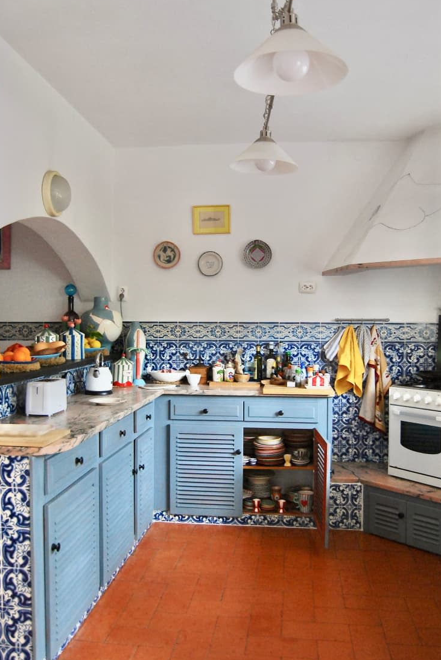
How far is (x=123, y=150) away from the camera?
4.31 m

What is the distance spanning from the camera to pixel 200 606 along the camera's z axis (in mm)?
2695

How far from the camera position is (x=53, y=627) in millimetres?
2147

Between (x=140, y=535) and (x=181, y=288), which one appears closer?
(x=140, y=535)

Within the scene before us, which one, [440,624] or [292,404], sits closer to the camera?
[440,624]

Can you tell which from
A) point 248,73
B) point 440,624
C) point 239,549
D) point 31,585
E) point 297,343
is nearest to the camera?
point 248,73

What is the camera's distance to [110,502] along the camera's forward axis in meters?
2.81

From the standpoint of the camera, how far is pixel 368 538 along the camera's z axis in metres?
3.52

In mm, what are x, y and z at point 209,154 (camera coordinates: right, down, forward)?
(-85, -1307, 4226)

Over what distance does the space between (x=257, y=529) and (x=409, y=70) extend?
285 centimetres

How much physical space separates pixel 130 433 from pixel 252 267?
1640mm

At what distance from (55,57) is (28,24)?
0.33 m

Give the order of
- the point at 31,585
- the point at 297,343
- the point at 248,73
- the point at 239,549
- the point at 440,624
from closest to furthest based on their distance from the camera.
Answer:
the point at 248,73 < the point at 31,585 < the point at 440,624 < the point at 239,549 < the point at 297,343

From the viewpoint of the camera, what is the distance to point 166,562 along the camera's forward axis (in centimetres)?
316

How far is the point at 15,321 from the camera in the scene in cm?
428

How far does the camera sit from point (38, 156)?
300 centimetres

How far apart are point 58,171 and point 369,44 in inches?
70.7

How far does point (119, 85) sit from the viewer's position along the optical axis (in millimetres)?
3147

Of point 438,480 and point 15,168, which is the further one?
point 438,480

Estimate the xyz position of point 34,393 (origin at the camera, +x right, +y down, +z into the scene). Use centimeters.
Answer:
(-89, 30, 269)

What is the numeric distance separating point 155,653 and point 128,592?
0.54 m

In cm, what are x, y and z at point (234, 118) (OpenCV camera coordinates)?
(9, -136, 366)

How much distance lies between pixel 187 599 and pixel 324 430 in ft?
4.62
